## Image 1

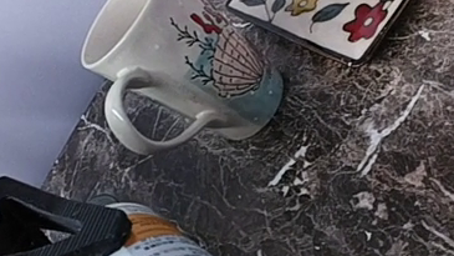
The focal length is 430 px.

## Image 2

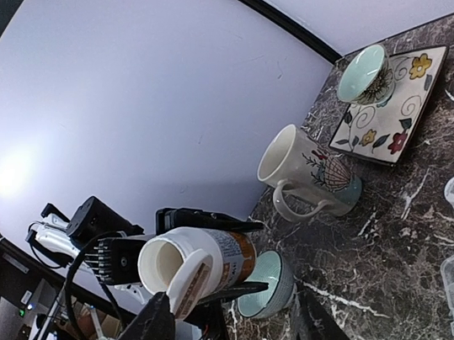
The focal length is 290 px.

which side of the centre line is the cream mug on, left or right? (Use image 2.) right
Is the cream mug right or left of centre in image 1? left
